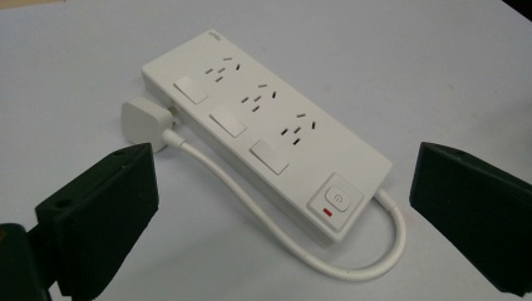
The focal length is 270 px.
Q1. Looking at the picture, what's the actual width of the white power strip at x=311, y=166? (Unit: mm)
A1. 88 millimeters or so.

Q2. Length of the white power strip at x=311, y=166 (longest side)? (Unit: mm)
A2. It's about 210 millimeters long.

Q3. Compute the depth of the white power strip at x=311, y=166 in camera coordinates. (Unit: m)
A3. Its depth is about 0.206 meters.

